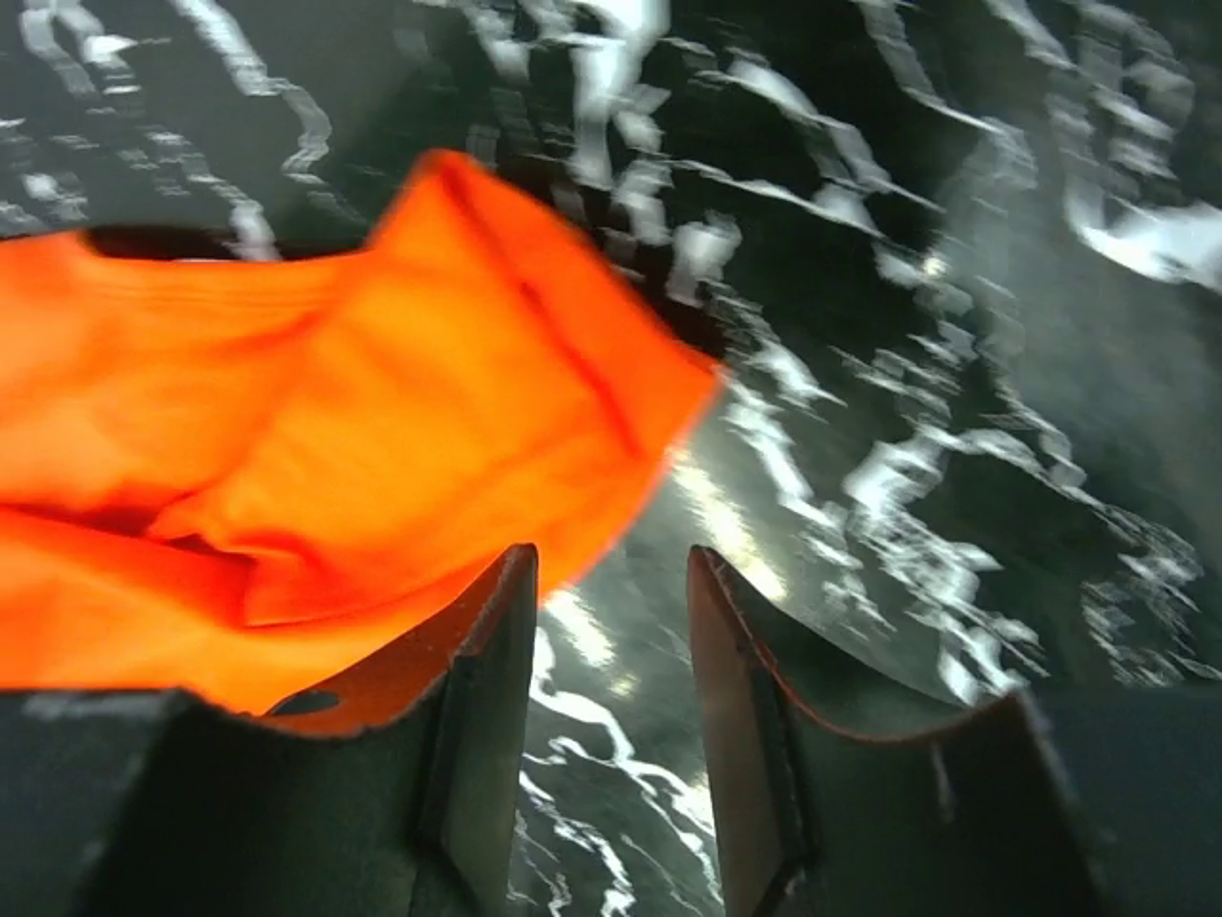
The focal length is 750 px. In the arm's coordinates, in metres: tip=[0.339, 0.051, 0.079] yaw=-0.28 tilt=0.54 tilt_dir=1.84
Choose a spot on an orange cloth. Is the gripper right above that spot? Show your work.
Orange cloth: at (264, 463)
Going straight down, the gripper lands at: (674, 461)
Offset right in the image ≈ -0.131 m
Offset up in the image ≈ -0.015 m
Image right, in the arm's axes = (cos(yaw), sin(yaw)) = (cos(-0.28), sin(-0.28)) = (0.961, -0.276)
Image up, in the arm's axes = (-sin(yaw), cos(yaw)) = (0.276, 0.961)
Move = offset right * image right + offset up * image up = -0.131 * (0.961, -0.276) + (-0.015) * (0.276, 0.961) = (-0.130, 0.022) m
Target = tip + move = (0.339, 0.051) + (-0.130, 0.022) = (0.209, 0.073) m
Length of the move = sqrt((-0.130)^2 + 0.022^2) = 0.132 m
Lined up (within 0.02 m)? 0.132 >= 0.02, so no
